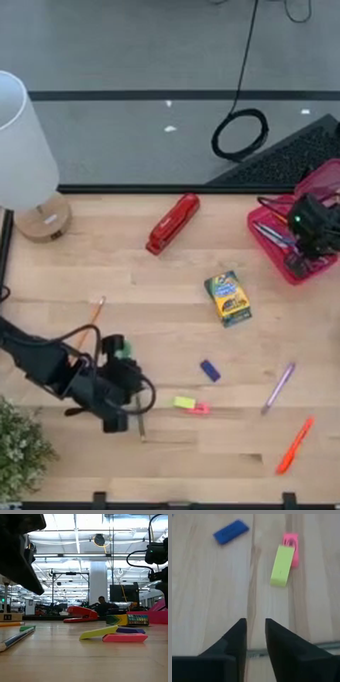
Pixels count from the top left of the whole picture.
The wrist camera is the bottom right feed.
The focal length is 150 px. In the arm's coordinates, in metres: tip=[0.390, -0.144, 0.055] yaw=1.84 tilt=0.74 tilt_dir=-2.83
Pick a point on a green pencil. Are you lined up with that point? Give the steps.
Green pencil: at (335, 645)
Spot straight below the gripper: (254, 637)
Error right in the picture ≈ 0.081 m
Error up in the picture ≈ -0.010 m
Picture right, in the arm's axes = (cos(yaw), sin(yaw)) = (cos(1.84), sin(1.84)) = (-0.266, 0.964)
Picture up, in the arm's axes = (-sin(yaw), cos(yaw)) = (-0.964, -0.266)
Move = error right × picture right + error up × picture up = 0.081 × (-0.266, 0.964) + (-0.010) × (-0.964, -0.266) = (-0.012, 0.081) m
Goal = tip + move = (0.390, -0.144) + (-0.012, 0.081) = (0.378, -0.063) m
Distance to move = √((-0.012)² + 0.081²) = 0.082 m
Lined up (within 0.02 m)? 0.082 ≥ 0.02, so no
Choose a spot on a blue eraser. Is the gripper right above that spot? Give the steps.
Blue eraser: at (230, 532)
Spot straight below the gripper: (254, 637)
Error right in the picture ≈ -0.028 m
Error up in the picture ≈ 0.138 m
Picture right, in the arm's axes = (cos(yaw), sin(yaw)) = (cos(1.84), sin(1.84)) = (-0.266, 0.964)
Picture up, in the arm's axes = (-sin(yaw), cos(yaw)) = (-0.964, -0.266)
Move = error right × picture right + error up × picture up = -0.028 × (-0.266, 0.964) + 0.138 × (-0.964, -0.266) = (-0.126, -0.064) m
Goal = tip + move = (0.390, -0.144) + (-0.126, -0.064) = (0.264, -0.208) m
Distance to move = √((-0.126)² + (-0.064)²) = 0.141 m
Lined up (within 0.02 m)? 0.141 ≥ 0.02, so no
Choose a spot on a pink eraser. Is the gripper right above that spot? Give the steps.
Pink eraser: at (291, 541)
Spot straight below the gripper: (254, 637)
Error right in the picture ≈ 0.050 m
Error up in the picture ≈ 0.118 m
Picture right, in the arm's axes = (cos(yaw), sin(yaw)) = (cos(1.84), sin(1.84)) = (-0.266, 0.964)
Picture up, in the arm's axes = (-sin(yaw), cos(yaw)) = (-0.964, -0.266)
Move = error right × picture right + error up × picture up = 0.050 × (-0.266, 0.964) + 0.118 × (-0.964, -0.266) = (-0.127, 0.017) m
Goal = tip + move = (0.390, -0.144) + (-0.127, 0.017) = (0.263, -0.127) m
Distance to move = √((-0.127)² + 0.017²) = 0.128 m
Lined up (within 0.02 m)? 0.128 ≥ 0.02, so no
